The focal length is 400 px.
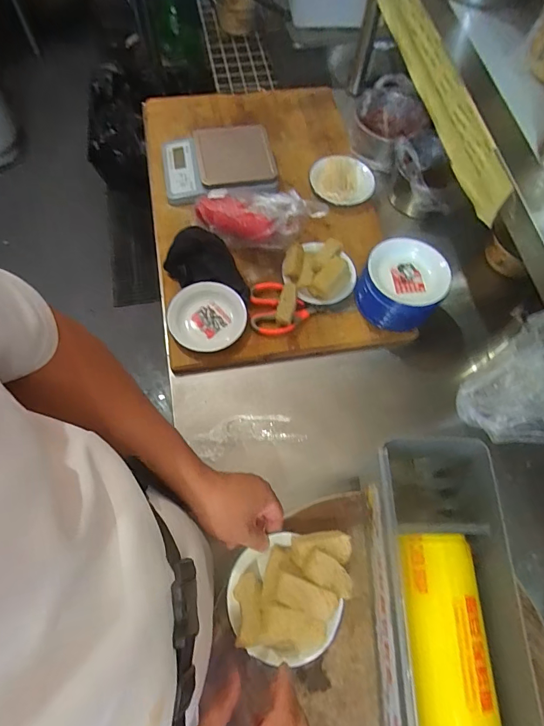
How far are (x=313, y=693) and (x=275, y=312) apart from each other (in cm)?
53.0

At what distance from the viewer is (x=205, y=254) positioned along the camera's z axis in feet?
2.40

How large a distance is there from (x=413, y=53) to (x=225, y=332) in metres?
0.62

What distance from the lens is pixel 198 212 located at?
749 mm

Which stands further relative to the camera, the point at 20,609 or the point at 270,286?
the point at 270,286

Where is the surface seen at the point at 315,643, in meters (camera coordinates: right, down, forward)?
(0.047, 0.305, 0.438)

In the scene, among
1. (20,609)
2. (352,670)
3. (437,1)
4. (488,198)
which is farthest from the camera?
(437,1)

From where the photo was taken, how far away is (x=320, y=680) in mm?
465

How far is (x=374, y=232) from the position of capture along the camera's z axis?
2.926ft

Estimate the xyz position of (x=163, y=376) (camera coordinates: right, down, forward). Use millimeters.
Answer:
(-400, 51, 1482)

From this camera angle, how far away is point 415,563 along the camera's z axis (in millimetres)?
433

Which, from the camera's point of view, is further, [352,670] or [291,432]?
[291,432]

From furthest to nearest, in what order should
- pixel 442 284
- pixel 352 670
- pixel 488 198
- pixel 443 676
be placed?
1. pixel 442 284
2. pixel 488 198
3. pixel 352 670
4. pixel 443 676

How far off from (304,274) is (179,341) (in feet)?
0.82

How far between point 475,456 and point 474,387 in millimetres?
94

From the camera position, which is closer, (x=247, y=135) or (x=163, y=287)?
(x=163, y=287)

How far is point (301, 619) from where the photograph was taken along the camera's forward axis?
433 mm

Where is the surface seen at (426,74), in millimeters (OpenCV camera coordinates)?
(273, -510, 713)

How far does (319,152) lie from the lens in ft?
2.98

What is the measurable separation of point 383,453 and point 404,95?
35.60 inches

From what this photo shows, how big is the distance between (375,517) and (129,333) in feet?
4.38

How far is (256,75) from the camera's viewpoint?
132.1 centimetres

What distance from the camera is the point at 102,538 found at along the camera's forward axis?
26.0 centimetres
